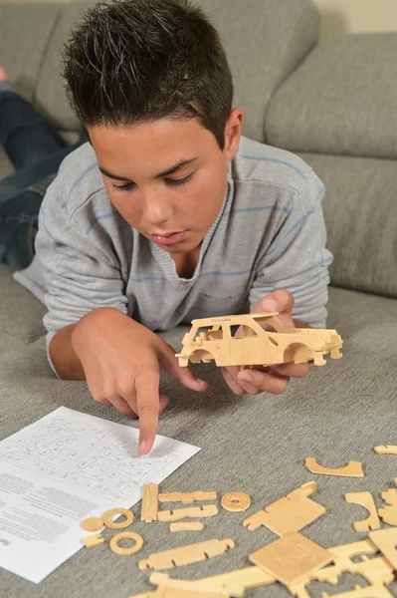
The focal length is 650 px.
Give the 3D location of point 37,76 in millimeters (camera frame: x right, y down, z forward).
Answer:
(-603, -832, 2414)

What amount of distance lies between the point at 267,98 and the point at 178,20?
2.83 feet

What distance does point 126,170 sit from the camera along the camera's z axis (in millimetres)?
930

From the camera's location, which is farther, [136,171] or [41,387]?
[41,387]

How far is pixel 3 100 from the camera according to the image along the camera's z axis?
227 centimetres

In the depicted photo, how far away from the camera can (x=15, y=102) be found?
7.41 ft

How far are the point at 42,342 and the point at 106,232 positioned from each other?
0.99ft

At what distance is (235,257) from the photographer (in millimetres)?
1272

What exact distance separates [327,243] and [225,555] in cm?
108

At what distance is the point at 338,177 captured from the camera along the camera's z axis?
167cm

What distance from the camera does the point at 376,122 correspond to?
1.62 metres

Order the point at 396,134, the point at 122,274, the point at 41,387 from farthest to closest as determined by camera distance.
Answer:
the point at 396,134
the point at 122,274
the point at 41,387

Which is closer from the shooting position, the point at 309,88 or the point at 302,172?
the point at 302,172

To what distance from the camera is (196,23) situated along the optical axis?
105cm

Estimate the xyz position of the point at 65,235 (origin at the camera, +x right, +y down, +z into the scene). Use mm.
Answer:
(-255, -121, 1236)

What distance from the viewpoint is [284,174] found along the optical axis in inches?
48.6

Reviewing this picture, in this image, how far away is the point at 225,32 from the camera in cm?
193

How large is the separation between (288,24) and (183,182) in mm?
1082

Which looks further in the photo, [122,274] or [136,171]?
[122,274]

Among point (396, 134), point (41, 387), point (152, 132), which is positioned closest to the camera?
point (152, 132)

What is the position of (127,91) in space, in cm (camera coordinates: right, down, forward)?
(-10, -30, 93)

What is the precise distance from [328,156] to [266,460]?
3.56 feet

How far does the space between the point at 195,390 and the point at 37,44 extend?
1.91 meters
